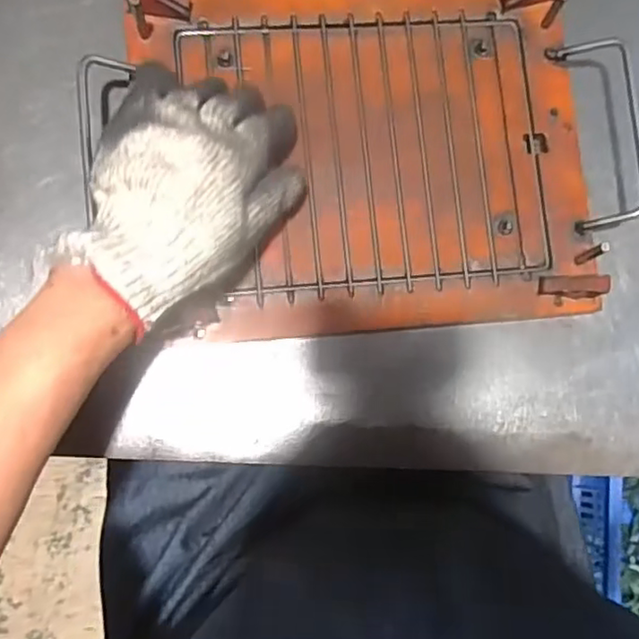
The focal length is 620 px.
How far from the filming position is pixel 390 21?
452mm

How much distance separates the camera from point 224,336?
41.1 centimetres

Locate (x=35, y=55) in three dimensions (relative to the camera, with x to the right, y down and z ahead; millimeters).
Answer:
(-194, -180, 441)

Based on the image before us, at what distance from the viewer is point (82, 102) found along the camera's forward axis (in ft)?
1.290

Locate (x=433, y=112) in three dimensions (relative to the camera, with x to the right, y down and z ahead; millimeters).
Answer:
(80, -144, 445)

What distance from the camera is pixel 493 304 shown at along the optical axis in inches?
16.84

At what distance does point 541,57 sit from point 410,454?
0.982 ft

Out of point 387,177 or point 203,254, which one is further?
point 387,177

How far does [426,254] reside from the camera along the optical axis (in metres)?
0.428

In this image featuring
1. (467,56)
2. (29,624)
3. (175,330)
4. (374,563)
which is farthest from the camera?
(29,624)

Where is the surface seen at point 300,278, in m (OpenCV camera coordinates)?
(-0.012, -0.027, 0.418)

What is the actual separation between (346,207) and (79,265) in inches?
7.30

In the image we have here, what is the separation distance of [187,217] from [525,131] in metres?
0.258

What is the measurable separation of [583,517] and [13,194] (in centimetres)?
86.8

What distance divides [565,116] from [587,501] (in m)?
0.662

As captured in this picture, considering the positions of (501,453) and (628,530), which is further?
(628,530)

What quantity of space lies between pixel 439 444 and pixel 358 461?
0.058 m

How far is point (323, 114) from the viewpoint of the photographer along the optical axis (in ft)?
1.434

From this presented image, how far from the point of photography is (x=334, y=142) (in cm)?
43.4

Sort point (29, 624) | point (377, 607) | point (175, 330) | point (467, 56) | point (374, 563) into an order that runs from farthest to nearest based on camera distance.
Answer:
point (29, 624) > point (467, 56) > point (175, 330) > point (374, 563) > point (377, 607)

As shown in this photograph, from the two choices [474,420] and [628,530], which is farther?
[628,530]

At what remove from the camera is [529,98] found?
1.485 feet

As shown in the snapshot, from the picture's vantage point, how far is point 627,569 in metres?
1.076
